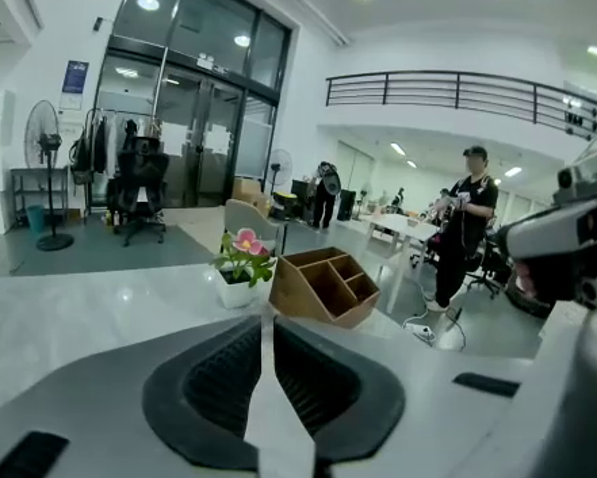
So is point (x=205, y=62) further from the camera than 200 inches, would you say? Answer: nope
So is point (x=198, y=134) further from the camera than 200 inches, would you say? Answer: nope
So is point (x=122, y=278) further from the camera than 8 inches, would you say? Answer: yep
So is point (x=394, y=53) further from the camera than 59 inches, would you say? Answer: yep
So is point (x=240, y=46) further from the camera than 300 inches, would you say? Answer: nope
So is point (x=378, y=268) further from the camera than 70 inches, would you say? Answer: yep
